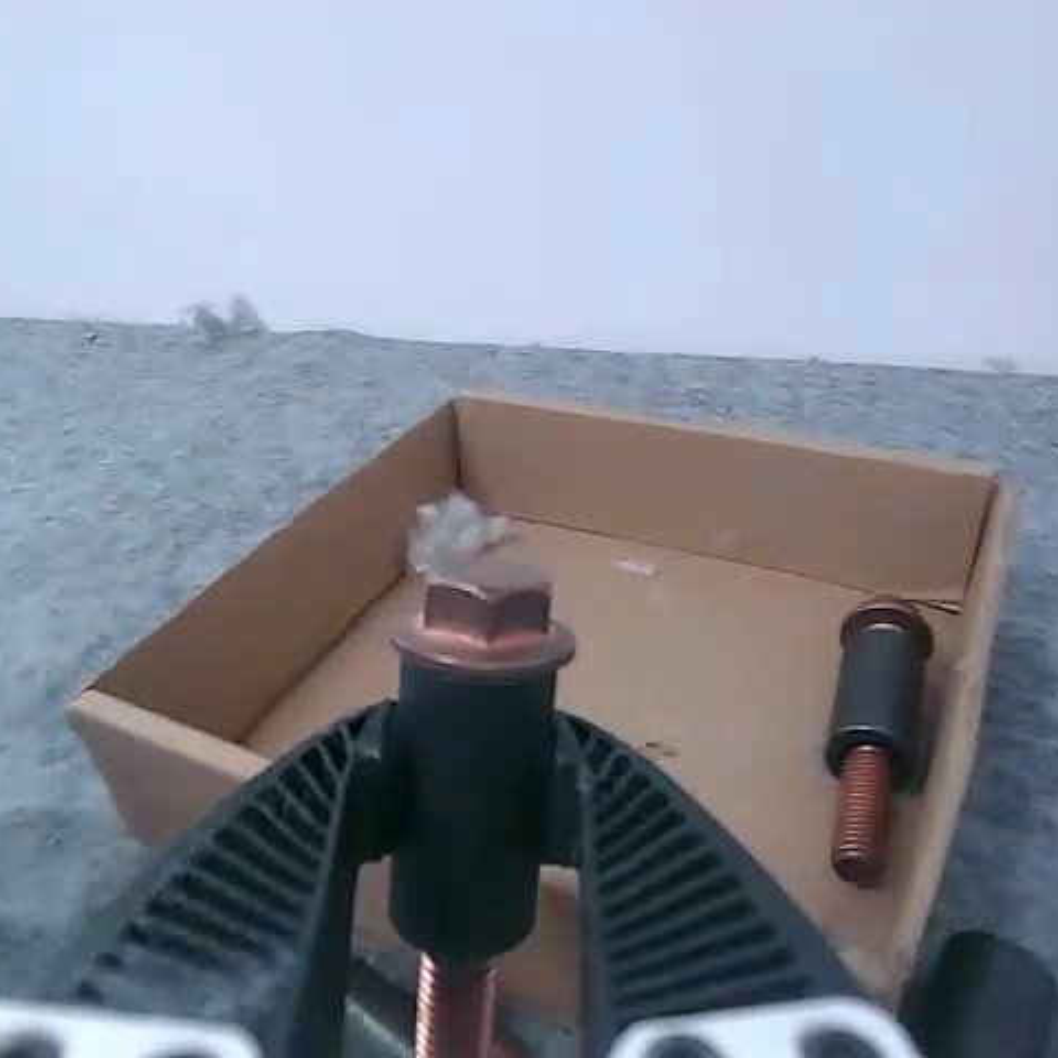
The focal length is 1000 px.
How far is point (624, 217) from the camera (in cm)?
40.1
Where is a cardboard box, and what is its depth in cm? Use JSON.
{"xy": [708, 552], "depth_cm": 29.0}
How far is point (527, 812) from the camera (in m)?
0.113
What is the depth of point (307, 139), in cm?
42.9
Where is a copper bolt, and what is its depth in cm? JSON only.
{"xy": [865, 783], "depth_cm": 20.1}
